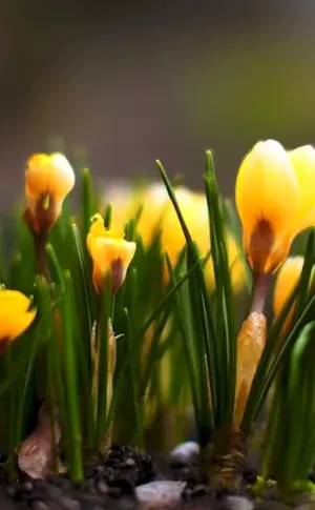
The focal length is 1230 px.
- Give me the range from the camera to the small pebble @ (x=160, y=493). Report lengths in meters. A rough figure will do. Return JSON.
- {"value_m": 0.41}
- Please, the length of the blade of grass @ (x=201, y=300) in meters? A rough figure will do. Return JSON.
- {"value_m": 0.09}
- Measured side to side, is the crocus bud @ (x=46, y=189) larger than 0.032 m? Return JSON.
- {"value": false}
